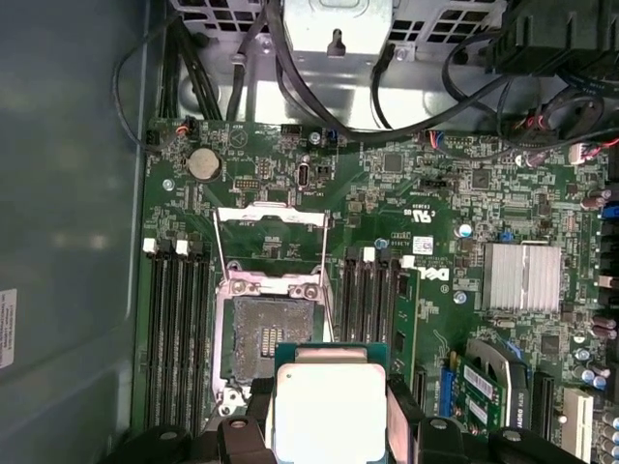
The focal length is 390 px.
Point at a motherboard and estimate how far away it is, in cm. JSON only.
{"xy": [286, 232], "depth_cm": 25.2}
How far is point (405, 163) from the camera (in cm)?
25.2
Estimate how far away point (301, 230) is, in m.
0.25
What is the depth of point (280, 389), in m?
0.14
